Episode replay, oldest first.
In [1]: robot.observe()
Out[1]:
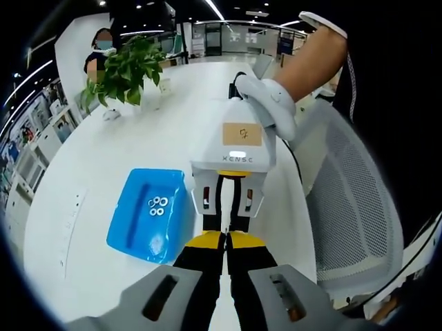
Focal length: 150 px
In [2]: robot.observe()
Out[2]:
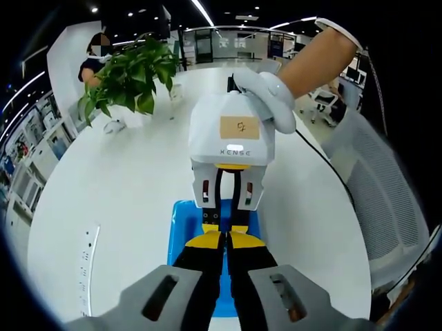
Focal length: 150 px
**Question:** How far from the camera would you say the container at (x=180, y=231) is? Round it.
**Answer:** Looks like 20 cm.

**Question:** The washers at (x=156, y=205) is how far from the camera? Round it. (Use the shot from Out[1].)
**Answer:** The camera is 27 cm from the washers at (x=156, y=205).

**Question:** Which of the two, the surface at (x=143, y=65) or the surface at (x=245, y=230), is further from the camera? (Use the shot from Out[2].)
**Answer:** The surface at (x=143, y=65) is further away.

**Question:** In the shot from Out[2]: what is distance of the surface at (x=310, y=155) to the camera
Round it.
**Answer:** I'd estimate 35 cm.

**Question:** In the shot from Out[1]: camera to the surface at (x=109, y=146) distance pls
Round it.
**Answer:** Its depth is about 40 cm.

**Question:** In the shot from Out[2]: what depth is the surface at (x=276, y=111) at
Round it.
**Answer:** 9 cm from the camera.

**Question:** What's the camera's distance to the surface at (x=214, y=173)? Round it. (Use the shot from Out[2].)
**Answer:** 16 cm.

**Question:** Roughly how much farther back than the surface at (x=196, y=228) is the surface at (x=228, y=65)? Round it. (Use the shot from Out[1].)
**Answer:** 90 cm behind.

